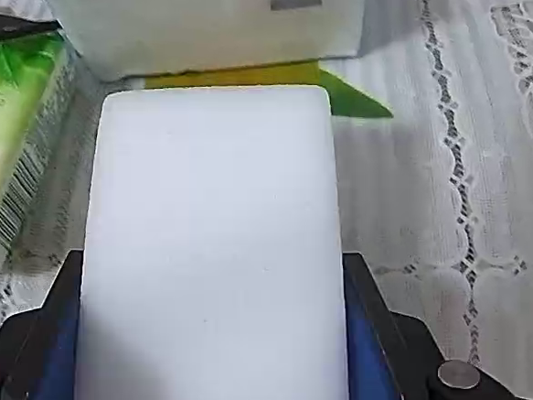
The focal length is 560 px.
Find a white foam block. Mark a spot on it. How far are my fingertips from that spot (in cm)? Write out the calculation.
Where the fingertips would meet: at (220, 278), depth ≈ 12.9 cm
White foam block: at (211, 344), depth ≈ 9.4 cm
Ahead = object depth - fingertip depth = 9.4 - 12.9 = -3.5 cm
Right of the fingertips ≈ -0.2 cm
Down from the fingertips ≈ 0.3 cm
Total distance = √(ahead² + right² + down²) = √((-3.5)² + (-0.2)² + 0.3²) = 3.5 cm
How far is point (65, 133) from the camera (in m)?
0.171
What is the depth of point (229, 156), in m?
0.111
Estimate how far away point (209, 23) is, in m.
0.159
